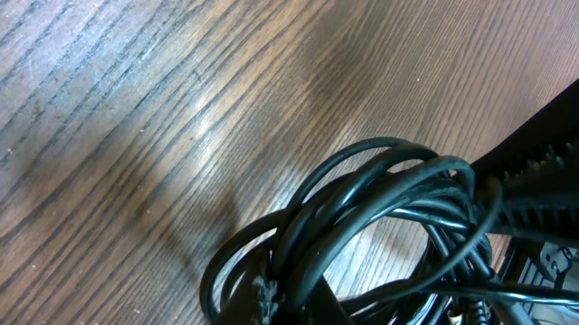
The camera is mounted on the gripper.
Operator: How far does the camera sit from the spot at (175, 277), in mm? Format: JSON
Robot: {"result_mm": 148}
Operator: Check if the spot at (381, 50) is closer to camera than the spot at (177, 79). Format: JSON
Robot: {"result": false}
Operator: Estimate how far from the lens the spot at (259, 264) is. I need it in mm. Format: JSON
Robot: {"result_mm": 81}
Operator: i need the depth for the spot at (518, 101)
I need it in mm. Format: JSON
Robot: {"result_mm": 295}
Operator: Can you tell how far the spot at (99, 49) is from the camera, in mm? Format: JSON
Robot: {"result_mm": 123}
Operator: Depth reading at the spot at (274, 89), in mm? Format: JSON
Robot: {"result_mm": 164}
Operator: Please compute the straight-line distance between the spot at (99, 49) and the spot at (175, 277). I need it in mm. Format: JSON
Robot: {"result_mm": 112}
